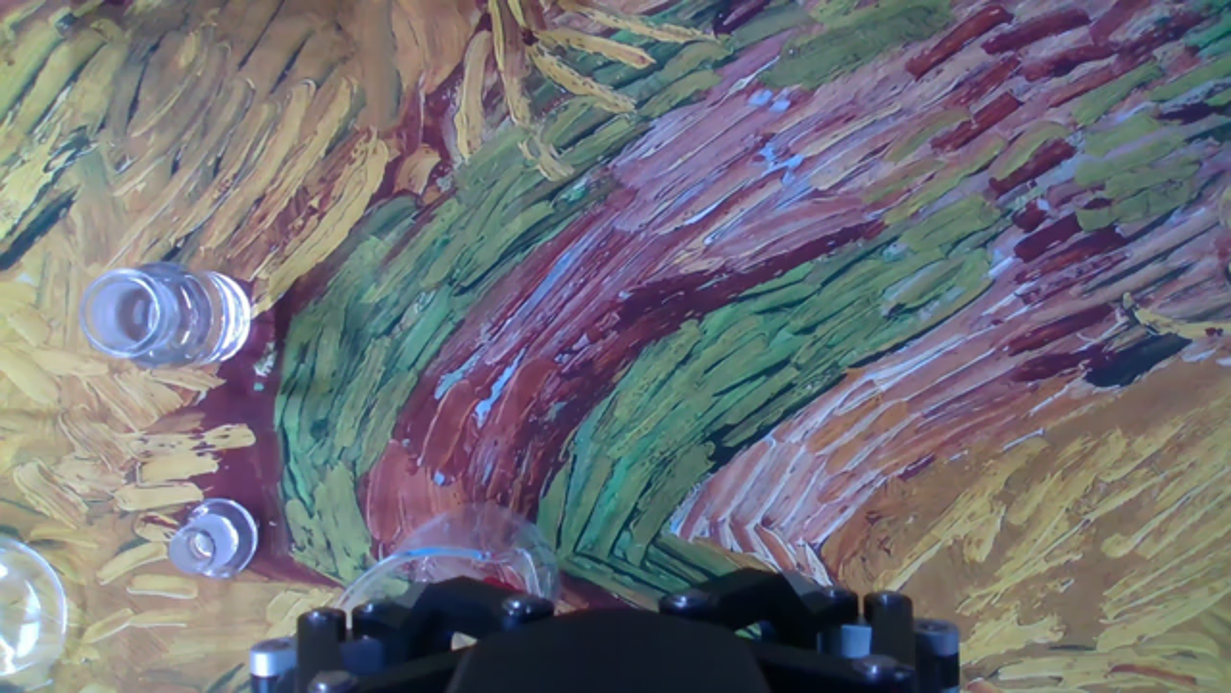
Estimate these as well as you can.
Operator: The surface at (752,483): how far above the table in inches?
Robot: around 0.0in
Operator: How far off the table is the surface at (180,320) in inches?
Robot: around 2.7in
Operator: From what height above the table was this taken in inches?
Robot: around 16.8in
